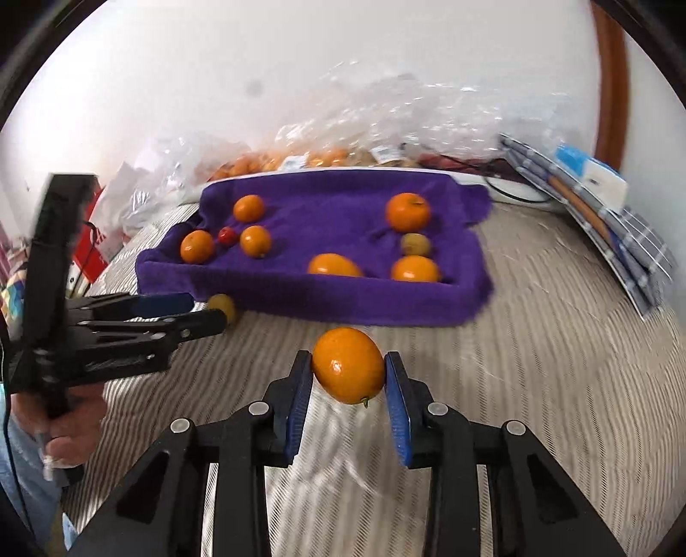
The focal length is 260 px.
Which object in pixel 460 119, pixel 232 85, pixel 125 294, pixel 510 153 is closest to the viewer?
pixel 125 294

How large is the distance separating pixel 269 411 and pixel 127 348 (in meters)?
0.085

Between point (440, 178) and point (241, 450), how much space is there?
1.049 ft

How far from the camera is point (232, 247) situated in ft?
0.924

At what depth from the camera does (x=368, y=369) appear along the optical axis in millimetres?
105

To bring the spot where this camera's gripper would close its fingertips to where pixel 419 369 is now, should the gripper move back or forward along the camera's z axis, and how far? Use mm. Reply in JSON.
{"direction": "forward", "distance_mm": 33}

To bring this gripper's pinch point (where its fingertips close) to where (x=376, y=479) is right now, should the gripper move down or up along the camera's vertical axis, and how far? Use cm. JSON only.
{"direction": "down", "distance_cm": 6.5}

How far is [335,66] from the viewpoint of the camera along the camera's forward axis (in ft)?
1.165

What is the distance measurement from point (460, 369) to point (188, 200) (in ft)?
1.668

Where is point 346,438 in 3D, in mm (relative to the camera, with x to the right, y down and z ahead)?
(-1, 85, 136)

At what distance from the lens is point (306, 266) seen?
241 mm

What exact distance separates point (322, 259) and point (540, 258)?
0.737ft

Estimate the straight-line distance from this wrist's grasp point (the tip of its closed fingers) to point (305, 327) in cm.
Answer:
7.7

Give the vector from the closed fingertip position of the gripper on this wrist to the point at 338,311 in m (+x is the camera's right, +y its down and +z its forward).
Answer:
(-0.008, -0.022, 0.061)

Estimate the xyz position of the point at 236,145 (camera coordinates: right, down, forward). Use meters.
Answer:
(-0.215, -0.280, 0.420)

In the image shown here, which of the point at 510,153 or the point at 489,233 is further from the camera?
the point at 510,153

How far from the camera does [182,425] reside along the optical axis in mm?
63

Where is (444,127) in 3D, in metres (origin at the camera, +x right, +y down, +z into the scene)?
(0.158, -0.268, 0.350)

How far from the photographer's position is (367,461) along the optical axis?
125 millimetres

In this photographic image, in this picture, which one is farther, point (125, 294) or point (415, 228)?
point (415, 228)

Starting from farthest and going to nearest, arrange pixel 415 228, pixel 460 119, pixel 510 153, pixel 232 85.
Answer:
pixel 232 85, pixel 460 119, pixel 510 153, pixel 415 228

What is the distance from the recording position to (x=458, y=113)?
1.103ft

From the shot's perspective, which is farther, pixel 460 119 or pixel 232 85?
pixel 232 85

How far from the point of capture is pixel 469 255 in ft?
0.604

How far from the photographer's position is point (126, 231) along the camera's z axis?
1.549 feet

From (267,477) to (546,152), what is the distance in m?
0.586

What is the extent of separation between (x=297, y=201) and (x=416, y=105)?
0.855 ft
